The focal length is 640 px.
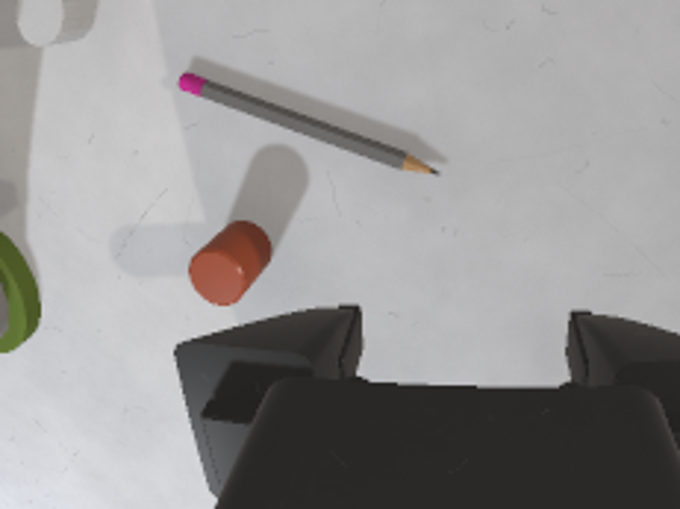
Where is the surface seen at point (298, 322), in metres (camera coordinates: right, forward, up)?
(-0.008, 0.129, -0.014)

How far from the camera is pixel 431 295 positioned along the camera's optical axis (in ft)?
1.06

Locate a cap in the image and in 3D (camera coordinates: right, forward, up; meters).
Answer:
(54, 10), at (-0.149, 0.284, 0.114)

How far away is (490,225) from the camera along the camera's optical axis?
0.988ft

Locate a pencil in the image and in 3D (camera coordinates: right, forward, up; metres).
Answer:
(301, 125), at (-0.019, 0.296, 0.060)

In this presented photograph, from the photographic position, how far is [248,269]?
305 millimetres

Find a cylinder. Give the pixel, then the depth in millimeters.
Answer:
(231, 263), 297 millimeters

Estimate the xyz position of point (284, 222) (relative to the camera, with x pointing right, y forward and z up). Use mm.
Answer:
(-29, 328, 16)

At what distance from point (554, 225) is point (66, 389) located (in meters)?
0.35

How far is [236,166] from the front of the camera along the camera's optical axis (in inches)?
12.70

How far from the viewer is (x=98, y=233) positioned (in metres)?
0.36

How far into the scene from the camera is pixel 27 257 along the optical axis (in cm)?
38.8

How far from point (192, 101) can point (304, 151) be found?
6.5 centimetres

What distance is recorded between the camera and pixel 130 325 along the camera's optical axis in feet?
1.26

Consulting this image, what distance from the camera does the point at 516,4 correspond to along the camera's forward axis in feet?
0.84
